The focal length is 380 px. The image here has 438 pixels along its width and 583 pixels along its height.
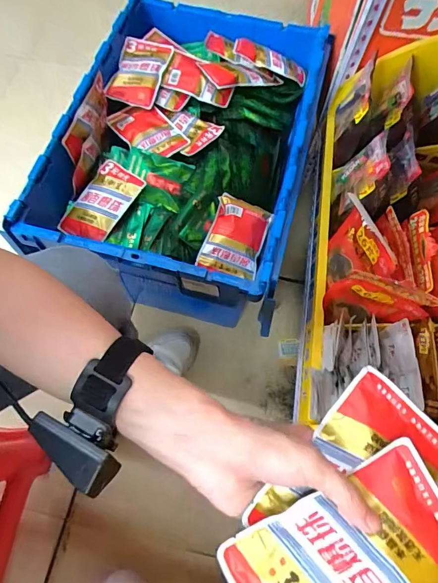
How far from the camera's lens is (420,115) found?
0.62m

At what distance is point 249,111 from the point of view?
2.547 feet

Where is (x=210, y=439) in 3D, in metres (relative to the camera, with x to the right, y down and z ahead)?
(-0.006, 0.101, 0.260)

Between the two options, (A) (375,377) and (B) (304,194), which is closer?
(A) (375,377)

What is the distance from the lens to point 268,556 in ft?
0.82

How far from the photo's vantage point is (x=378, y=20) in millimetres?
618

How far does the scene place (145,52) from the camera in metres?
0.76

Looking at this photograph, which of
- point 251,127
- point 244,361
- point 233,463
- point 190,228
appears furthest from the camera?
point 244,361

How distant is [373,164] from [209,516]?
71.1cm

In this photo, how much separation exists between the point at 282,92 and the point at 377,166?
31.6 centimetres

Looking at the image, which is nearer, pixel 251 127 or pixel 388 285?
pixel 388 285

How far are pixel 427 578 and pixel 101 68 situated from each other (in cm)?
87.4

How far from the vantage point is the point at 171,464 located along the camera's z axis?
270mm

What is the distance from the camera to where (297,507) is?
26.4 cm

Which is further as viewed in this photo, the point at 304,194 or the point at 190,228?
the point at 304,194

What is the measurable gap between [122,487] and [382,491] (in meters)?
0.64

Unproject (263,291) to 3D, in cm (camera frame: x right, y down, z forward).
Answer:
(6.5, 0.0, 55.0)

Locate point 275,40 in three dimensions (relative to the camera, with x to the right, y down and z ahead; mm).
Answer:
(110, -486, 739)

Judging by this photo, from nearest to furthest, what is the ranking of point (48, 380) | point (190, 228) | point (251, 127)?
point (48, 380) < point (190, 228) < point (251, 127)

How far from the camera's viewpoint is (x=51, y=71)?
1162 millimetres

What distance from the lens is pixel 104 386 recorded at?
268 millimetres

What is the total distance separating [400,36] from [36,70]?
1.05 meters

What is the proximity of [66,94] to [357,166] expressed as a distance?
99.0cm
